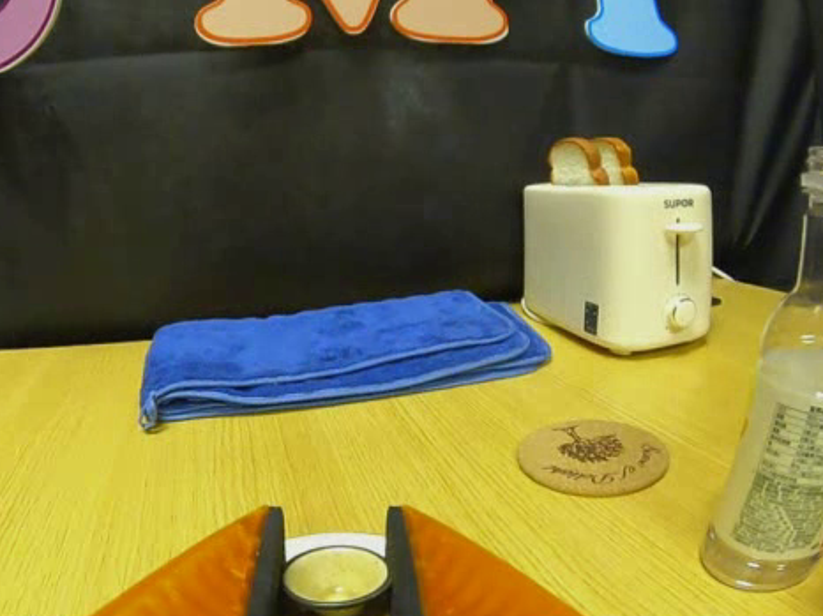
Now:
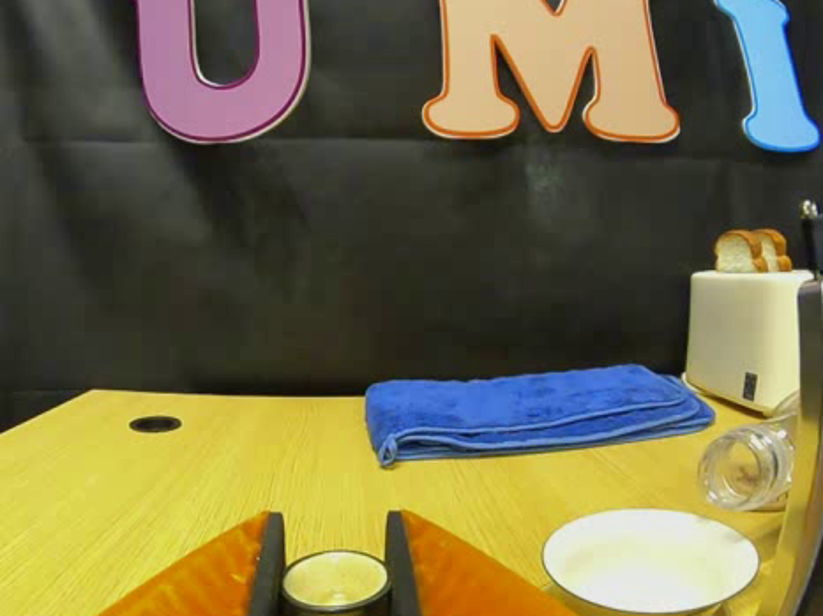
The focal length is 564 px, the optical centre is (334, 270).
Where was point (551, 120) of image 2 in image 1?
[351, 22]
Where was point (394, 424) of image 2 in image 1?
[161, 378]
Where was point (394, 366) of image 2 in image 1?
[186, 304]
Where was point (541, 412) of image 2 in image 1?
[338, 354]
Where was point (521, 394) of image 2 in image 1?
[324, 331]
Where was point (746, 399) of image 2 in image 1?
[588, 332]
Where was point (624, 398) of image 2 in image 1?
[438, 334]
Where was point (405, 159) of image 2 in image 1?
[183, 74]
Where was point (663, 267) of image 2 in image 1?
[492, 180]
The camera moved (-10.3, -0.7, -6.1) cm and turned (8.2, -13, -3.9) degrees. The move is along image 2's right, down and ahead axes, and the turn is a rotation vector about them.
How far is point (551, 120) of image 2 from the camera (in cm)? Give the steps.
In image 1: (351, 22)
Lens distortion: too large to triangulate
Depth by eye ~ 64.2 cm
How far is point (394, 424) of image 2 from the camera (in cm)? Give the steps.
In image 1: (161, 378)
Lens distortion: too large to triangulate
Depth by eye ~ 49.7 cm
